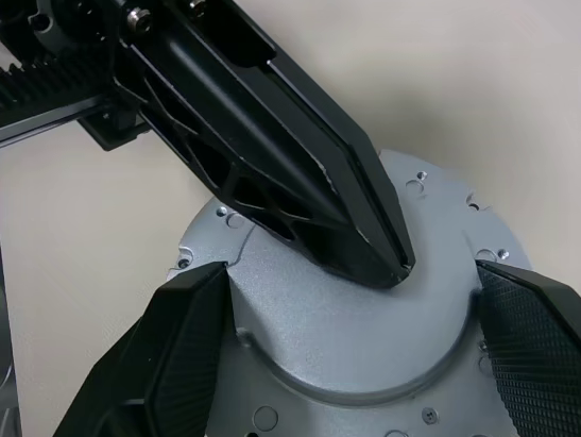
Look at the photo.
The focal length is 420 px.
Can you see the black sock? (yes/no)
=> no
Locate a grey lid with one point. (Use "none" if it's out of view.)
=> 359,335
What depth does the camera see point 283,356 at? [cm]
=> 8.6 centimeters
